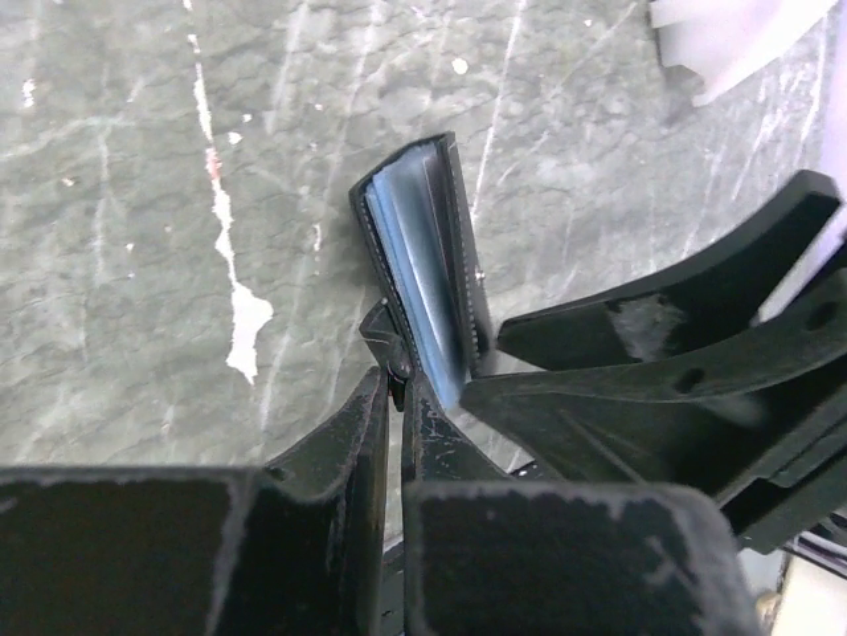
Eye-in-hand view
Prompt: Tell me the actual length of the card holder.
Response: 9cm.

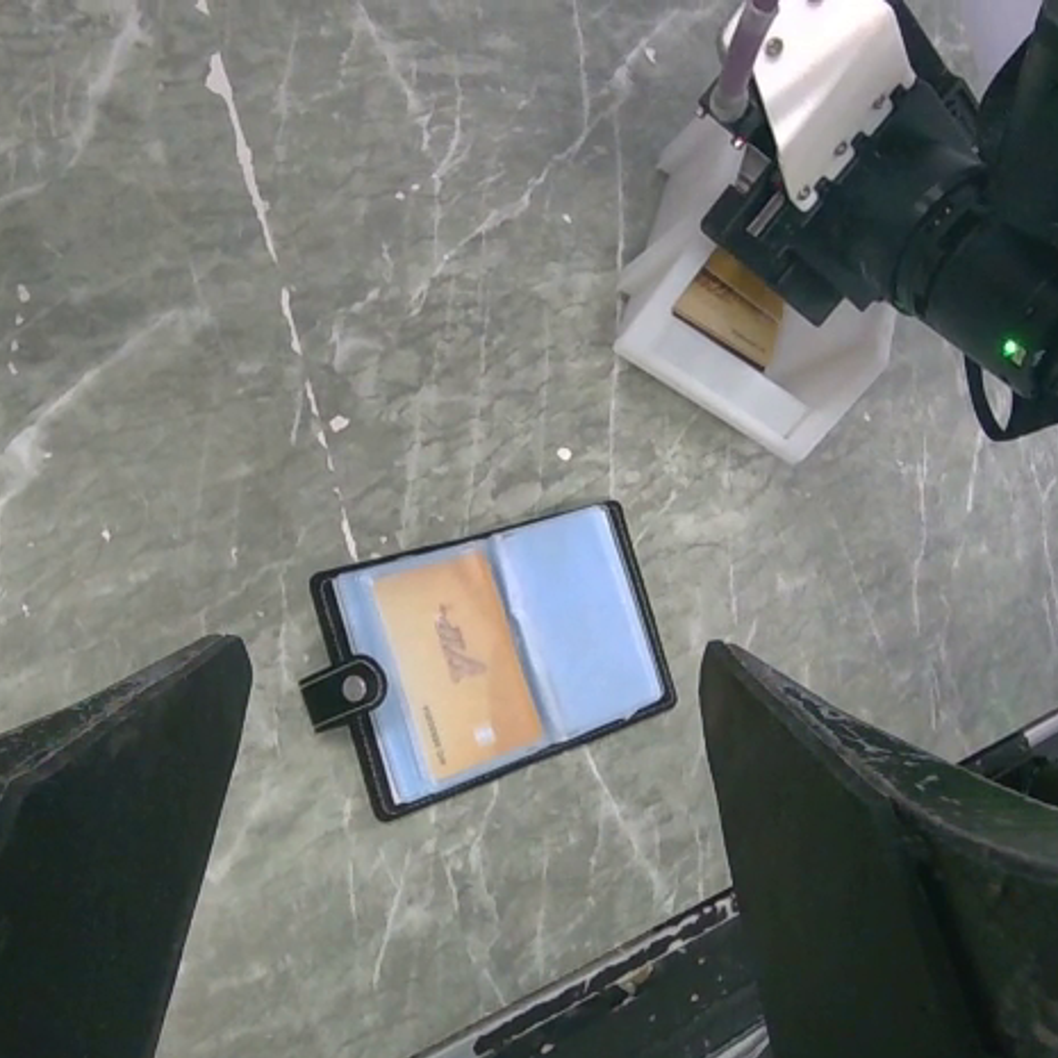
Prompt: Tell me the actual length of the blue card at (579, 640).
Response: 9cm.

